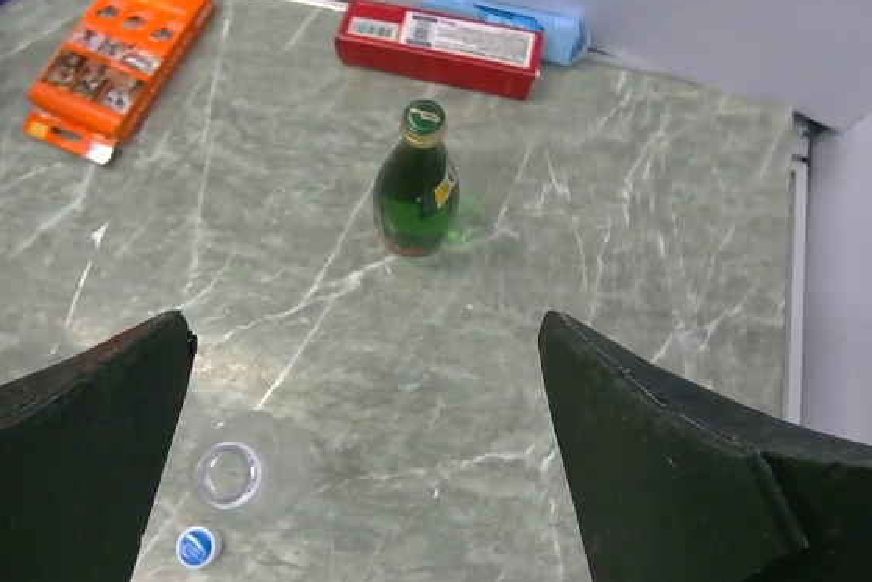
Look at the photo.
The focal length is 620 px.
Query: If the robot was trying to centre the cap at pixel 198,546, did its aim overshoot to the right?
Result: yes
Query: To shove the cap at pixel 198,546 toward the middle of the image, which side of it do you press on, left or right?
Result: left
